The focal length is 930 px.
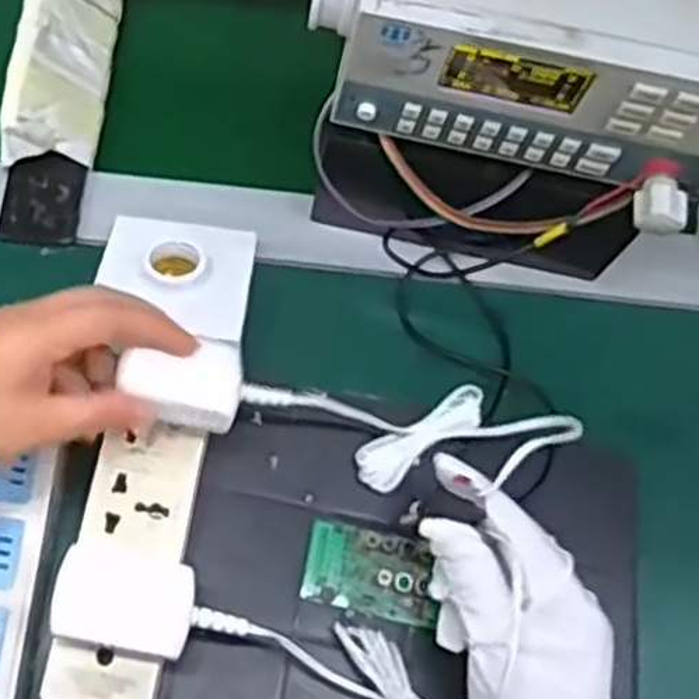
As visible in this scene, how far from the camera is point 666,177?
466 mm

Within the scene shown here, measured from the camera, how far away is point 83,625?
1.358 feet

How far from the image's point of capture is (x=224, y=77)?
0.69m

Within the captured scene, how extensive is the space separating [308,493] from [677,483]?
0.29 meters

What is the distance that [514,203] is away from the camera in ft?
1.61

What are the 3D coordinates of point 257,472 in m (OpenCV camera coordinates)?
(-0.051, 0.064, 0.510)

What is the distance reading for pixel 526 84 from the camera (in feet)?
1.42

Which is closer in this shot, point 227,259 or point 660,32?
point 660,32

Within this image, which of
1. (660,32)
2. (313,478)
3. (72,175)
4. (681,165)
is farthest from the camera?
(72,175)

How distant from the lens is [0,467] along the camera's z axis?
477 millimetres

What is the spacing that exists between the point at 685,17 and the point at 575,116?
6.3 centimetres

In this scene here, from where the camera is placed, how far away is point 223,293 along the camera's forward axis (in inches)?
20.39

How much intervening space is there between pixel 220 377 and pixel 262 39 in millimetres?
341

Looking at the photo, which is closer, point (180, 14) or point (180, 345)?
point (180, 345)

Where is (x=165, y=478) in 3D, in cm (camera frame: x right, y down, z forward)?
(-9.3, 6.4, 47.1)

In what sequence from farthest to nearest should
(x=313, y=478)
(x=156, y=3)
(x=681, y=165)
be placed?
(x=156, y=3) → (x=313, y=478) → (x=681, y=165)

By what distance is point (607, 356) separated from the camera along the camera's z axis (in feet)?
2.52

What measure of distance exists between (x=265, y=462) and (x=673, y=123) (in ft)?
0.87

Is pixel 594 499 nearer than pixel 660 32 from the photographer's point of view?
No

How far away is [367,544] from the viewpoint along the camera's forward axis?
1.647 ft

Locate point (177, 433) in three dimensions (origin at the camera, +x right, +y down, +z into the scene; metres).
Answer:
(-0.089, 0.042, 0.478)

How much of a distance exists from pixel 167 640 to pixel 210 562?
75 millimetres

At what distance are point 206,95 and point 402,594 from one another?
0.40 meters
